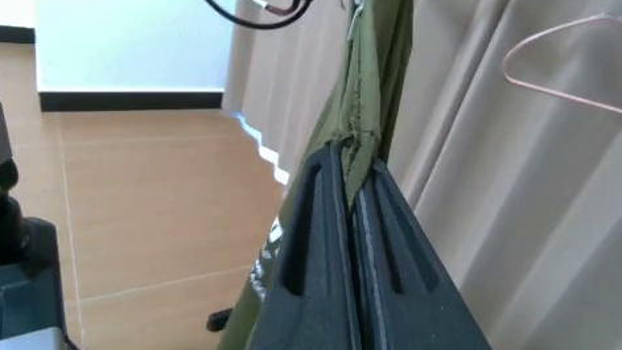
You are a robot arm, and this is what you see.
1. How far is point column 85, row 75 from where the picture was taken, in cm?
170.4 cm
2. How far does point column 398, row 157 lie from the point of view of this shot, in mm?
1064 mm
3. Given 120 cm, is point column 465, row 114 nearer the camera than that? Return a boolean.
True
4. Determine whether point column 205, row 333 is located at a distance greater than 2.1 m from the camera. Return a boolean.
False
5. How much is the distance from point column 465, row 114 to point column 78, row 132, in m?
1.423 m
